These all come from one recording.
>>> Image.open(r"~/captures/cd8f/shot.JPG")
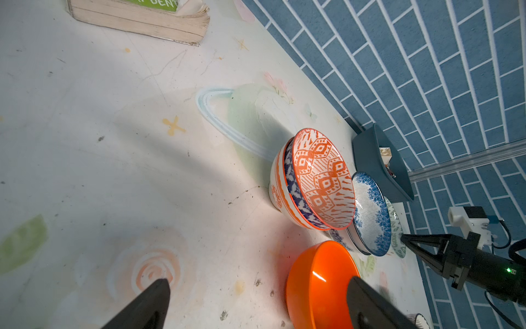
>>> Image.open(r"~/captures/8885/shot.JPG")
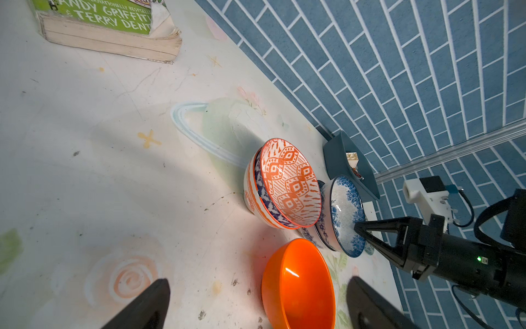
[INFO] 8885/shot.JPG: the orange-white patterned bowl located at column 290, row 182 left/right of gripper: right
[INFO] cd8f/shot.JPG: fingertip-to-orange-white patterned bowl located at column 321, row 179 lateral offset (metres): right 0.09
